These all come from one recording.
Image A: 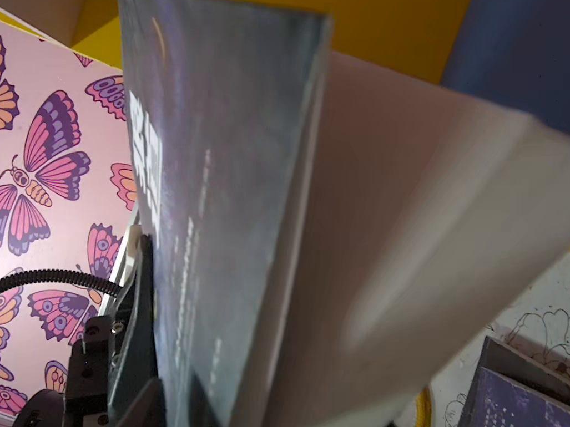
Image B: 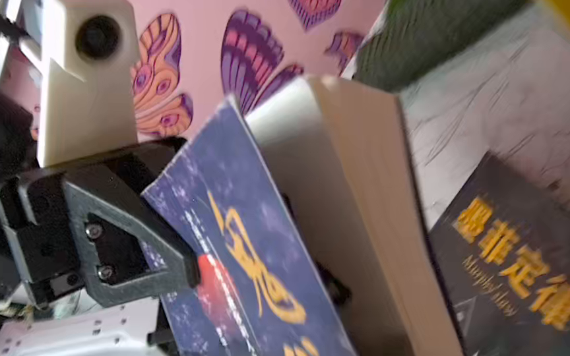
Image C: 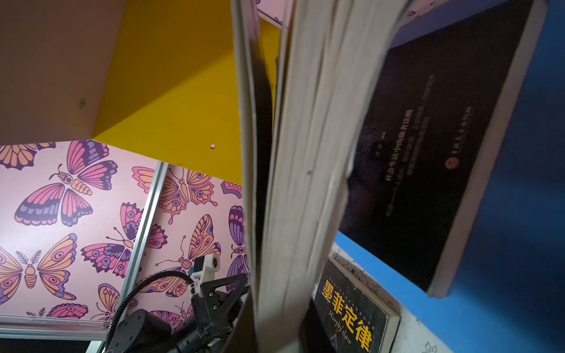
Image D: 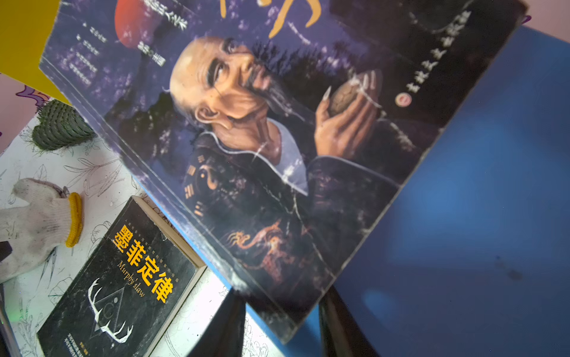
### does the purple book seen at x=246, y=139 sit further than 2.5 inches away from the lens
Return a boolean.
True

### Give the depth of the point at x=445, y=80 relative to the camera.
2.6 inches.

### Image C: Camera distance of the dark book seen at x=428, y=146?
4.7 inches.

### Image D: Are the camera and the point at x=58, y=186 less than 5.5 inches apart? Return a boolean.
False

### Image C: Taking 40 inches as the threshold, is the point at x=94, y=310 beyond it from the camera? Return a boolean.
False

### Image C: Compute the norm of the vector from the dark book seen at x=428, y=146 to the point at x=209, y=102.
9.0 inches.

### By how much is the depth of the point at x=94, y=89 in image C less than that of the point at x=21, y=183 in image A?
16.9 inches.

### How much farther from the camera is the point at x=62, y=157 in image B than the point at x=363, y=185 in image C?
2.7 inches.

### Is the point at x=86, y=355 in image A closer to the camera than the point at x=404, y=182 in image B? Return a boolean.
False

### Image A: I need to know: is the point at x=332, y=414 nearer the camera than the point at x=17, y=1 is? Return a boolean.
True

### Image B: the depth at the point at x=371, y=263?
5.1 inches.

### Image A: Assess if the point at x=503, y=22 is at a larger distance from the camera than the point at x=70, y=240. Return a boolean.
False

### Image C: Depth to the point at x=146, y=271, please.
25.9 inches.

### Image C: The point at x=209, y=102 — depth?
9.8 inches.

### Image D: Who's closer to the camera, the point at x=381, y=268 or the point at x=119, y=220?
The point at x=381, y=268.

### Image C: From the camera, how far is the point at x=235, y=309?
13.4 inches.

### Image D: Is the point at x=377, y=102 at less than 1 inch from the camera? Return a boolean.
False

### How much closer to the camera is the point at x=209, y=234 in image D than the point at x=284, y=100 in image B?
2.0 inches.

